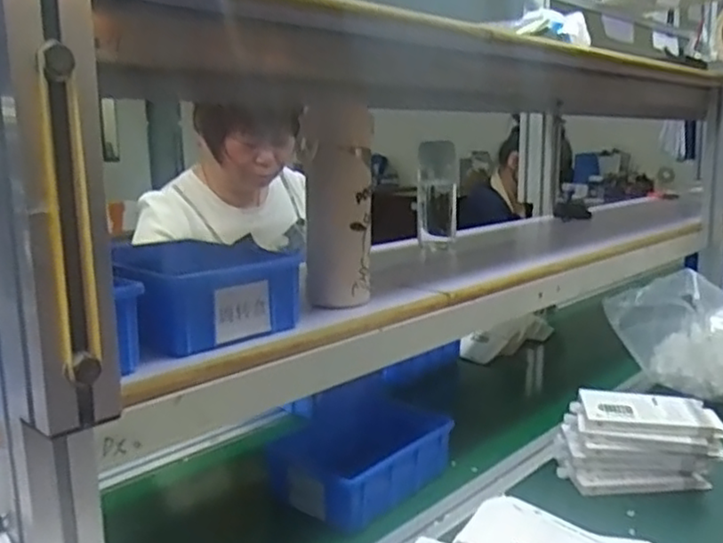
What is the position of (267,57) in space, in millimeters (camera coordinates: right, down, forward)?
(-76, -173, 549)

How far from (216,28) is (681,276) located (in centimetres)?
76.5

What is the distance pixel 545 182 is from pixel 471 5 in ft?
2.03

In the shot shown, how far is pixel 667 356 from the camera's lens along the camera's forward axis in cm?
100.3

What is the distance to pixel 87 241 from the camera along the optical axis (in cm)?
33.9

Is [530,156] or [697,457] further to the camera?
[530,156]

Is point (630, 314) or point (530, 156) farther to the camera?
point (530, 156)

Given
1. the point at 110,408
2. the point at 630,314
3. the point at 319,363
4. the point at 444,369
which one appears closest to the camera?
the point at 110,408

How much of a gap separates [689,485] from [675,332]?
0.993 feet

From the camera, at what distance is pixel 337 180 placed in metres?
0.63

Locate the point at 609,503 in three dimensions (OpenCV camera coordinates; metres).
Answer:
(0.264, 0.246, 0.719)

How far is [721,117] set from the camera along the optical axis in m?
1.17

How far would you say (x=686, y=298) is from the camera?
92.9 centimetres

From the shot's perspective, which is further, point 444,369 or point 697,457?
point 444,369

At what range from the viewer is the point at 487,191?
205.4 cm

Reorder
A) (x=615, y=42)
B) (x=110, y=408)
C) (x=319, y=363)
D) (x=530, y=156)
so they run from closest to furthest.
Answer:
(x=110, y=408) → (x=319, y=363) → (x=530, y=156) → (x=615, y=42)

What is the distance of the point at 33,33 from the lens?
1.016ft

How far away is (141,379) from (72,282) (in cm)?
14.0

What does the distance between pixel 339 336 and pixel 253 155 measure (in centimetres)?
63.9

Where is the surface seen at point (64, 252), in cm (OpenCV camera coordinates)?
(-14.5, -0.9, 33.1)

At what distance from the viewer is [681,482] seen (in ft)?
2.45

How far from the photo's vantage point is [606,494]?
28.82 inches

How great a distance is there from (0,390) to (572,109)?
1265mm
